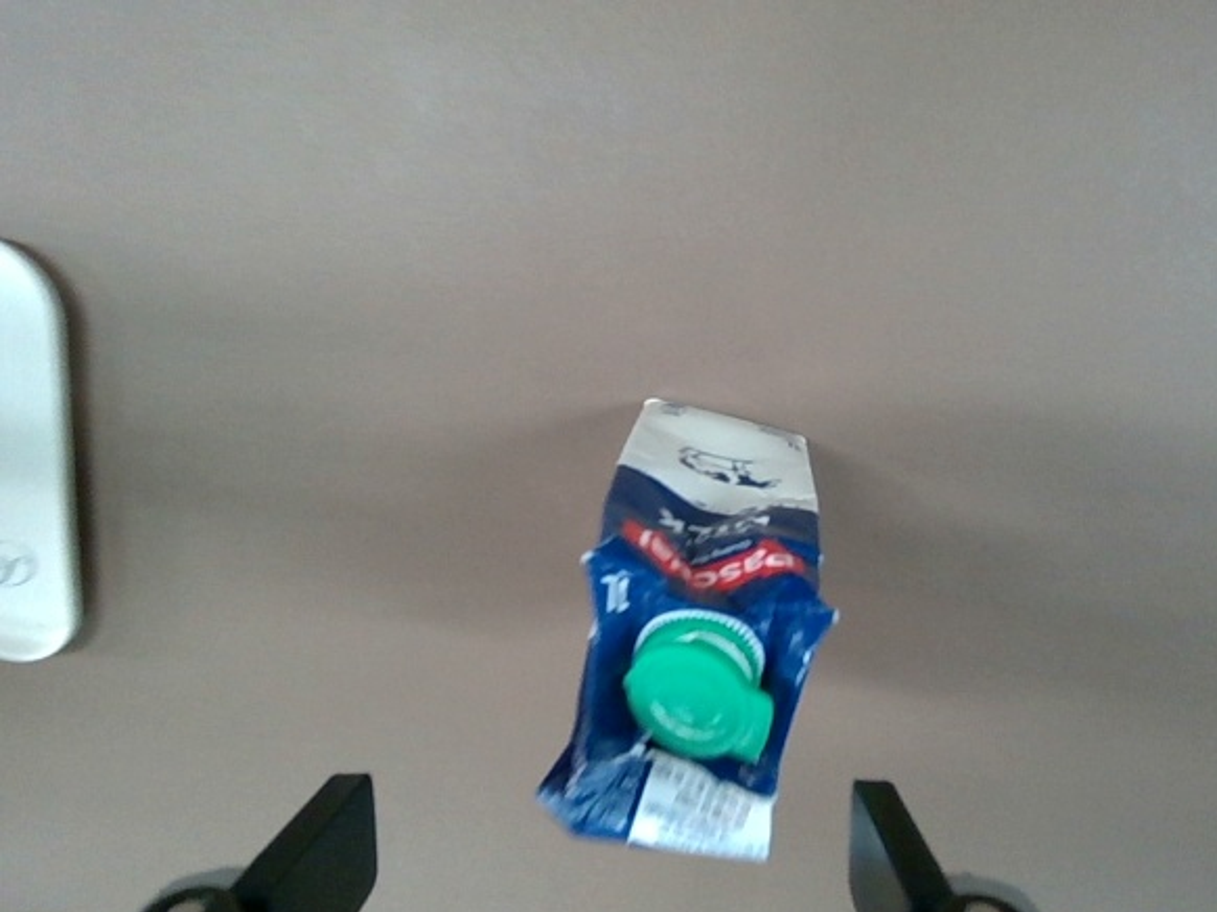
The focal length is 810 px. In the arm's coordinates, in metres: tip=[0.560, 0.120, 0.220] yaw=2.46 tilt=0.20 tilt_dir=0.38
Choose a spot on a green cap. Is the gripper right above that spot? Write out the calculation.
Green cap: pixel (695, 678)
Going straight down, the gripper lands at: (640, 717)
Gap right in the picture ≈ 0.013 m
Gap up in the picture ≈ 0.012 m
Picture right, in the arm's axes = (cos(yaw), sin(yaw)) = (cos(2.46), sin(2.46)) = (-0.777, 0.630)
Picture up, in the arm's axes = (-sin(yaw), cos(yaw)) = (-0.630, -0.777)
Move = gap right × picture right + gap up × picture up = 0.013 × (-0.777, 0.630) + 0.012 × (-0.630, -0.777) = (-0.018, -0.001) m
Goal = tip + move = (0.560, 0.120) + (-0.018, -0.001) = (0.542, 0.119) m
Length of the move = √((-0.018)² + (-0.001)²) = 0.018 m
Lined up (within 0.02 m)? 0.018 < 0.02, so yes
